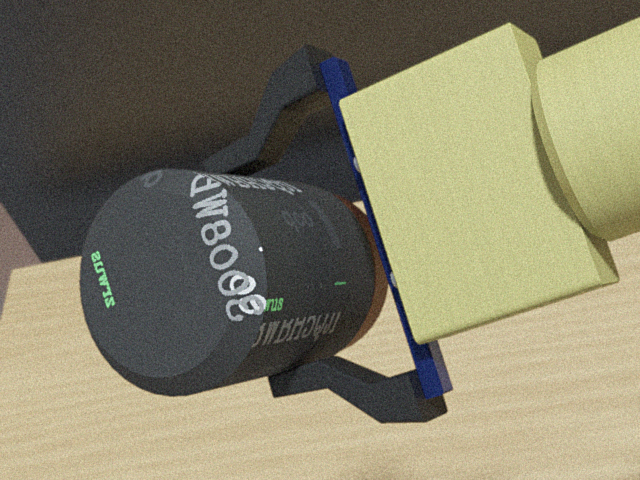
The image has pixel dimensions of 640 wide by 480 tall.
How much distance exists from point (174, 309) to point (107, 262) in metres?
0.03

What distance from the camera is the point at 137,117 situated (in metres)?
0.76

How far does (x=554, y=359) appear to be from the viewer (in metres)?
0.62

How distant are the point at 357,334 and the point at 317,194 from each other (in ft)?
0.17

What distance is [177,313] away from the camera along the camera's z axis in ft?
0.88

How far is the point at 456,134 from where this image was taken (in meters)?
0.27

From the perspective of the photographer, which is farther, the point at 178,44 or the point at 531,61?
the point at 178,44

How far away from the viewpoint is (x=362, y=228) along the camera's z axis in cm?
32.4

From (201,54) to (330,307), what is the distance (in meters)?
0.46

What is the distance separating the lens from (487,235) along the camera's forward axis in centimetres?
26.4

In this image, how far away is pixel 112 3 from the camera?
0.69 meters

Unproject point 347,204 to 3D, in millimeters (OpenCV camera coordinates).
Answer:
(9, -12, 340)

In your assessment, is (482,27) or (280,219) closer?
(280,219)

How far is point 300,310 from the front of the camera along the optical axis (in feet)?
0.92

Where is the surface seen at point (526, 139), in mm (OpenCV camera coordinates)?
(53, -26, 259)

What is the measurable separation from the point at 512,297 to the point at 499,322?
1.307 feet

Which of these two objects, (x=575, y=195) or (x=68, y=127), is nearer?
(x=575, y=195)

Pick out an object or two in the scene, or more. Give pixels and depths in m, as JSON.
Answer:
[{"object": "jar", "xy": [225, 279], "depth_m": 0.260}]
